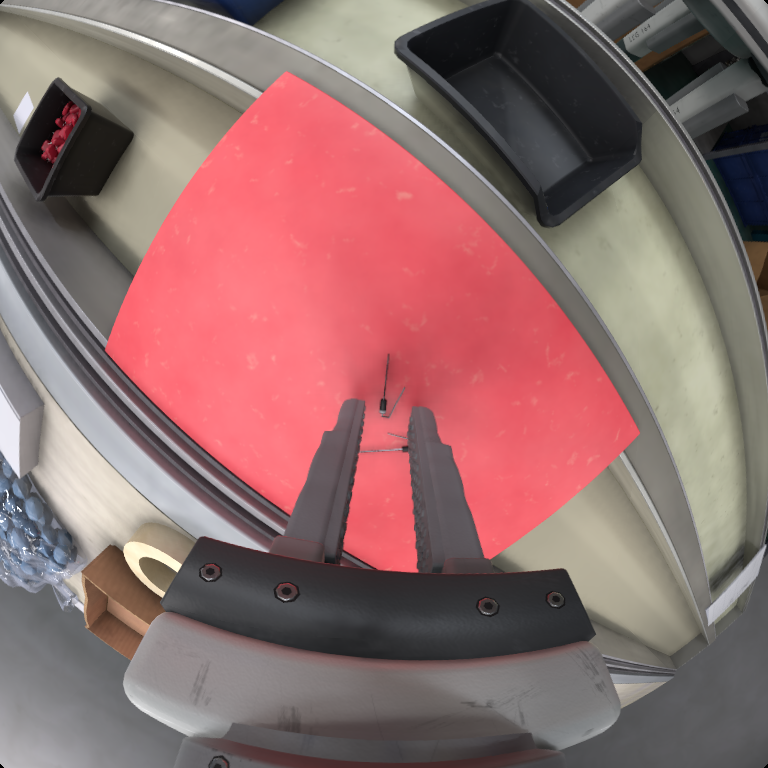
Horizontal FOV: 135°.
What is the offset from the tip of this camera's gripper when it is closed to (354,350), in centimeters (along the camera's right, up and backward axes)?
(-1.7, 3.5, -0.4)

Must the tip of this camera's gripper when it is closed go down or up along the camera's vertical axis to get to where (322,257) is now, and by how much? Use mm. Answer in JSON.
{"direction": "up", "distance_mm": 82}

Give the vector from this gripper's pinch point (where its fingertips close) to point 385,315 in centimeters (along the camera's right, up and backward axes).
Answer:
(-0.1, 5.3, 0.3)

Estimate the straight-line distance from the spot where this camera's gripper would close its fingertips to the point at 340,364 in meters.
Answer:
0.038

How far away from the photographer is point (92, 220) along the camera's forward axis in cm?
22.3

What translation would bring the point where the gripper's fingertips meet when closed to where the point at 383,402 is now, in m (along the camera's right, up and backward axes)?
(-0.002, 0.007, -0.010)

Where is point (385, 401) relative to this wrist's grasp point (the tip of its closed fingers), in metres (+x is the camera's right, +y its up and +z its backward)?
(-0.001, 0.008, -0.010)

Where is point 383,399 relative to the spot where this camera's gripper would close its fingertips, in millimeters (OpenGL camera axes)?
(-2, 9, -11)

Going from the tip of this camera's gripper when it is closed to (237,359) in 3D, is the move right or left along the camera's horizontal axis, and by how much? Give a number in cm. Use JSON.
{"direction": "left", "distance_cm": 8.6}

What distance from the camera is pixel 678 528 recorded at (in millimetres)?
232

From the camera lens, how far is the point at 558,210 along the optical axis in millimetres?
170

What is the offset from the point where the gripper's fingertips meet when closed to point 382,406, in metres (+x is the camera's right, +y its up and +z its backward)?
(-0.002, 0.005, -0.011)

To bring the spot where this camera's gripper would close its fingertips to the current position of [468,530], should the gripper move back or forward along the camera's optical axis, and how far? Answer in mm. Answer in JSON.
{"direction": "back", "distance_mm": 85}

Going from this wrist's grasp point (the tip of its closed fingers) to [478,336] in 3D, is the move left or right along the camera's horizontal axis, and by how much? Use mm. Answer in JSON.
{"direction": "right", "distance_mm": 49}

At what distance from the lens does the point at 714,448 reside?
0.281 meters

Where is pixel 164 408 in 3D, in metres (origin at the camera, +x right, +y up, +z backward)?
(-0.150, -0.017, -0.188)

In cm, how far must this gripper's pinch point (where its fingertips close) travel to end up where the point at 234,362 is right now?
9.4
